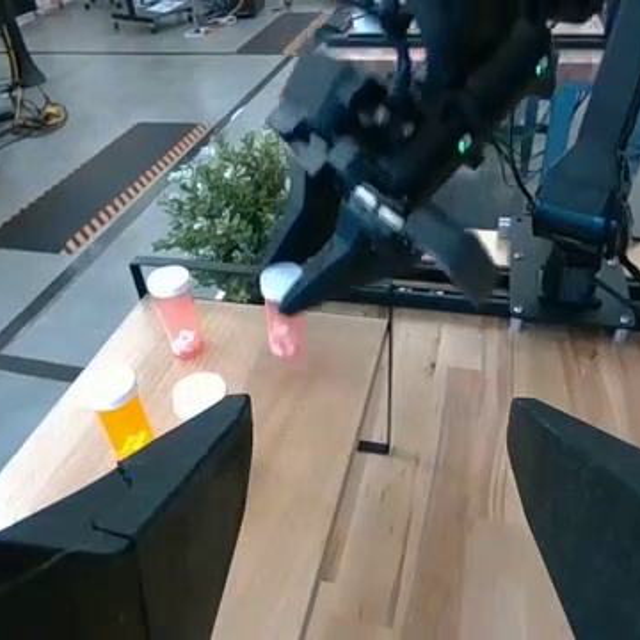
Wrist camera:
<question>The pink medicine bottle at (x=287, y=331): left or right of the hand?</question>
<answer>Left</answer>
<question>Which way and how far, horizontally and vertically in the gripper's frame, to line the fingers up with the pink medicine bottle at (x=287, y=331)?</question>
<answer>Left 4.7 centimeters, then down 8.4 centimeters</answer>
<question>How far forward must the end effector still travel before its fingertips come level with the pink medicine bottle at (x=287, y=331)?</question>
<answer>27.3 centimeters</answer>
